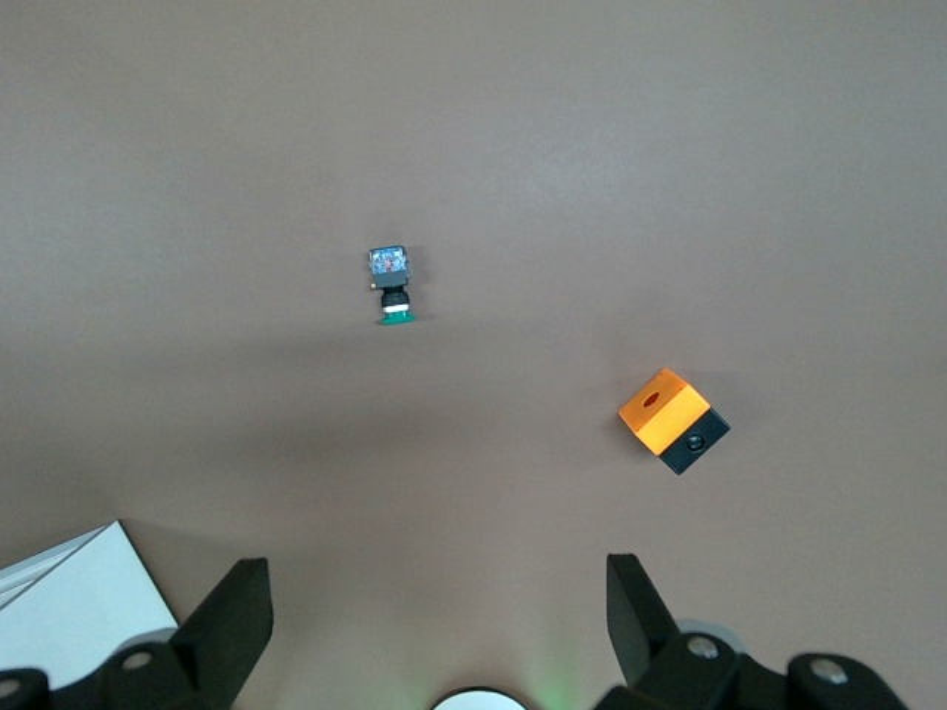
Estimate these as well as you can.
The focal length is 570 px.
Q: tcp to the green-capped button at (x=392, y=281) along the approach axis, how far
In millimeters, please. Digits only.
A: 429
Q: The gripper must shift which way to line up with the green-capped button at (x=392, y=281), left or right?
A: left
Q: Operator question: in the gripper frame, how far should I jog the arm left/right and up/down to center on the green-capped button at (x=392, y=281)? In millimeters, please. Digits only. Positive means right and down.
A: (-70, -87)
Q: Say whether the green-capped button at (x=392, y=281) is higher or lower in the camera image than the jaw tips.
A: higher
